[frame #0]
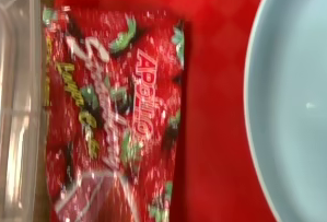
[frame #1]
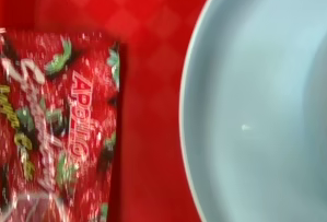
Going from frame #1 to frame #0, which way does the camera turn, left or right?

Left.

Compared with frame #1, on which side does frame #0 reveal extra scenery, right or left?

Left.

